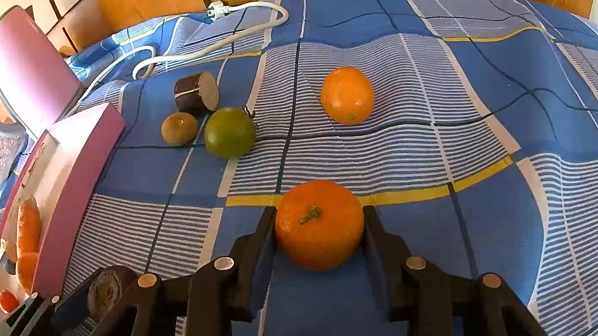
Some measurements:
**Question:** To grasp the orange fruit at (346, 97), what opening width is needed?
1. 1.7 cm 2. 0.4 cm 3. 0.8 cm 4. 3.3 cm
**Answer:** 4

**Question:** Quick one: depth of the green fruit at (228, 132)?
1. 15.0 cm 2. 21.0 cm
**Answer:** 1

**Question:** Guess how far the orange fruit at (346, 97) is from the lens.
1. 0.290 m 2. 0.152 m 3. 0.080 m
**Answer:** 2

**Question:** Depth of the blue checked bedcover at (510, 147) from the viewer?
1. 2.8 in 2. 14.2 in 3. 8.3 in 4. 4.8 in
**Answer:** 4

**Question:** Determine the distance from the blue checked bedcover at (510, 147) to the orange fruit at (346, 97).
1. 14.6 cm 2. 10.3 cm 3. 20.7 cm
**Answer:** 2

